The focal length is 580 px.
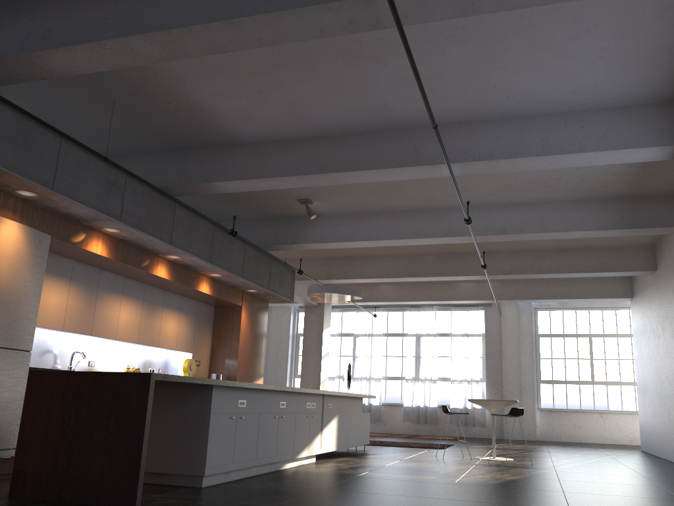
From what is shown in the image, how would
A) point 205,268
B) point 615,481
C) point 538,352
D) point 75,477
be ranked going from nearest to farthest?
point 75,477 → point 615,481 → point 205,268 → point 538,352

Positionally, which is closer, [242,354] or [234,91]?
[234,91]

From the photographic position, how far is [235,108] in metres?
6.54

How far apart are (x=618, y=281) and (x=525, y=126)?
8.89 meters

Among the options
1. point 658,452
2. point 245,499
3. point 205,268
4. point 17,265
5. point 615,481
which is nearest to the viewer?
point 245,499

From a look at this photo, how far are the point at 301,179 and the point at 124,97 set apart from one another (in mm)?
2175

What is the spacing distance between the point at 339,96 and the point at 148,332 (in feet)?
15.8

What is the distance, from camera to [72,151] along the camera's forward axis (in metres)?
6.01

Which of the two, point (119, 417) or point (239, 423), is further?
point (239, 423)

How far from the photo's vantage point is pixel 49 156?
5.71m

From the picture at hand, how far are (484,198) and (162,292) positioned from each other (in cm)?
524

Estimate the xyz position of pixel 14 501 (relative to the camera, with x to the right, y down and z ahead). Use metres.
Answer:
(-2.55, 1.74, 4.29)

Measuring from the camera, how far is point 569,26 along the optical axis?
16.3 ft

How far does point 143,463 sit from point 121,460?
0.17 metres

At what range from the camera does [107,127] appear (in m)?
7.12

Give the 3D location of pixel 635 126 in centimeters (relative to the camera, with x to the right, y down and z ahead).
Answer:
(287, -146, 611)

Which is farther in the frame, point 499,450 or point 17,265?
point 499,450

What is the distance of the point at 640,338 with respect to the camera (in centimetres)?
1306

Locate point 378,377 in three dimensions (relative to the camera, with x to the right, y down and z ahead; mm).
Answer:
(500, 3390, 17750)

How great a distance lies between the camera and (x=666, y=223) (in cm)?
856

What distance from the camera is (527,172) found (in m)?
8.01

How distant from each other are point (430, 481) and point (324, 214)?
5.16 m

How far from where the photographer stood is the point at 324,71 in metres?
5.76
